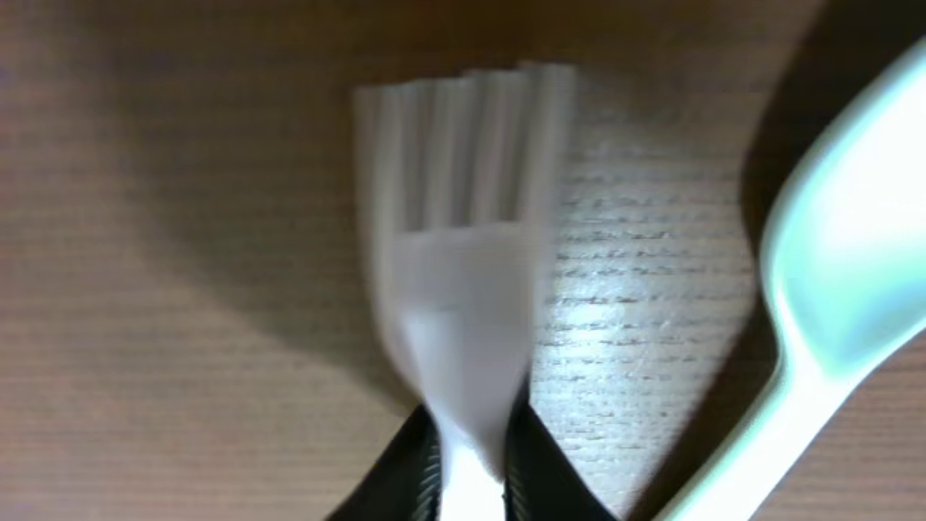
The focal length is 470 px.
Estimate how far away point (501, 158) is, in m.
0.06
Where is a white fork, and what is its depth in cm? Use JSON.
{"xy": [460, 136], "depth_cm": 6.0}
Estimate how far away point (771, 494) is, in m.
0.11
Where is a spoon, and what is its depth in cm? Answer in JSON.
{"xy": [844, 240], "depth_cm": 6.3}
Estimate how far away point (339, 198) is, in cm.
6.6
